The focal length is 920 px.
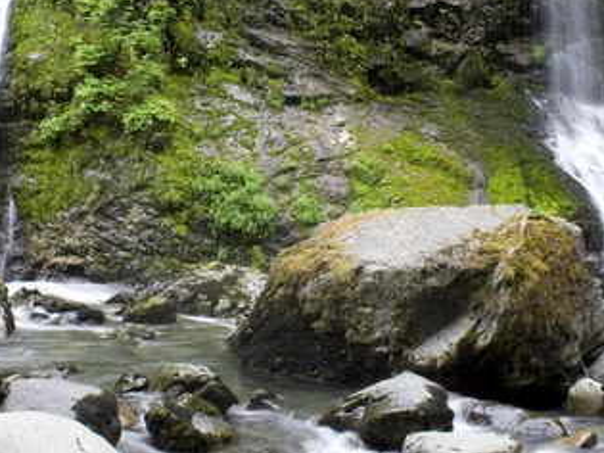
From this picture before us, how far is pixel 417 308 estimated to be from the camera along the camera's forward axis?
7835 mm

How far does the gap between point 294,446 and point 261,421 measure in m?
0.57

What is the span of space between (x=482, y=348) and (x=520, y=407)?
54cm

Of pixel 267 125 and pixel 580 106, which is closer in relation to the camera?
pixel 267 125

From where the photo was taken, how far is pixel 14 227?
1371cm

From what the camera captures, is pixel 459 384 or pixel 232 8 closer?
pixel 459 384

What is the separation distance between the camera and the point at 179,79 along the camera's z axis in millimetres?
15155

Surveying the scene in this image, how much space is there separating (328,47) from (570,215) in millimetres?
5164

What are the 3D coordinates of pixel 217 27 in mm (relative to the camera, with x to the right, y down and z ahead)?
(-1487, -3496, 15923)

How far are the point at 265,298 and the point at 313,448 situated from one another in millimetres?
2677

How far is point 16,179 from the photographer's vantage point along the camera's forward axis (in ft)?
46.0

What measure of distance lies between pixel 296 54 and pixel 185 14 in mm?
2085

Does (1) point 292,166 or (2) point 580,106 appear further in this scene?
(2) point 580,106

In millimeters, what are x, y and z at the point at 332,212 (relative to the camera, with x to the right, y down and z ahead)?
(459, -221, 13887)

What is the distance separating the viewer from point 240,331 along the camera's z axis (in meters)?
9.10

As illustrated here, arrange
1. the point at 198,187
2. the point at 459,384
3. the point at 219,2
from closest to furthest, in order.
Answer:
1. the point at 459,384
2. the point at 198,187
3. the point at 219,2

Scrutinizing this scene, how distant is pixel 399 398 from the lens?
257 inches

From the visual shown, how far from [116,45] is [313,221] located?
4.45 meters

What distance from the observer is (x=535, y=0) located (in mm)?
19528

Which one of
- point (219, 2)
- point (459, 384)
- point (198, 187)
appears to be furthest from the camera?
point (219, 2)

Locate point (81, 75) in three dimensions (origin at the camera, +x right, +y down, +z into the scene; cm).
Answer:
(-354, -241, 1445)

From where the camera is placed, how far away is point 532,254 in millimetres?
7934

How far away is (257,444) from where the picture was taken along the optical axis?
6262mm
